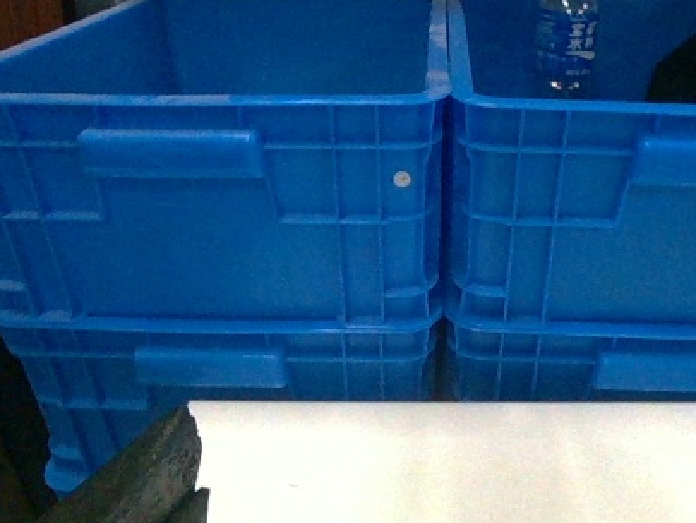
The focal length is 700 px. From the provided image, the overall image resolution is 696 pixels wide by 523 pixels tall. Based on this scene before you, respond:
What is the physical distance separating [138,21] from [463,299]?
0.456 meters

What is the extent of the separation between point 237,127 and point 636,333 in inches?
11.27

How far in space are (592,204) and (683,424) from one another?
0.164 metres

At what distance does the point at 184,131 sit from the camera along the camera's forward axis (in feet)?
1.327

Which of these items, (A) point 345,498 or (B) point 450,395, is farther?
(B) point 450,395

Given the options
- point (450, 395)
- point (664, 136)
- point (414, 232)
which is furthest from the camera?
point (450, 395)

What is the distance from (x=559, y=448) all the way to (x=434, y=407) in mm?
88

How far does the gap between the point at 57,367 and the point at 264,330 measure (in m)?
0.159

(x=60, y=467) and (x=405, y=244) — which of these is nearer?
(x=405, y=244)

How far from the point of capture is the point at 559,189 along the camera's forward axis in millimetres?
406

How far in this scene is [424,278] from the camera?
0.451 metres

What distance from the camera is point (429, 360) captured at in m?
0.492

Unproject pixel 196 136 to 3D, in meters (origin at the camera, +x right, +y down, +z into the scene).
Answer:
(-0.083, -0.070, 0.400)

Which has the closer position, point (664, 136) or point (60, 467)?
point (664, 136)

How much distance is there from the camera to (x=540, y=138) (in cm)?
39.2

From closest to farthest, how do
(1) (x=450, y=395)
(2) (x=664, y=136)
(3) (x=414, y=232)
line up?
(2) (x=664, y=136)
(3) (x=414, y=232)
(1) (x=450, y=395)

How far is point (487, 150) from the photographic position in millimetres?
400

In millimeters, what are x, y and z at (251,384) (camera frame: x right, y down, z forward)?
(-65, 85, 484)

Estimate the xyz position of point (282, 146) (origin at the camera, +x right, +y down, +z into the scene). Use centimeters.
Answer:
(-3.7, -6.6, 40.5)

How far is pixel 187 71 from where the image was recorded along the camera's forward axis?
0.803 m

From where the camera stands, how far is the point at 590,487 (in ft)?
1.312

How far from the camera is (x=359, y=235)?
0.436m

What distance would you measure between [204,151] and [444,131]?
142 millimetres
